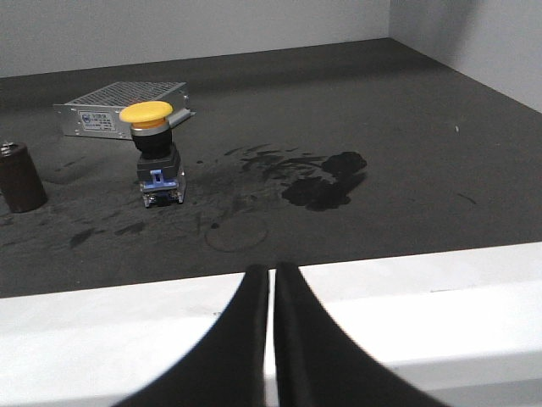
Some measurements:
### open gripper how much for the yellow-capped push-button switch near column 146, row 114?
about 3.4 cm

### Depth reading at the yellow-capped push-button switch near column 146, row 114?
about 30.3 cm

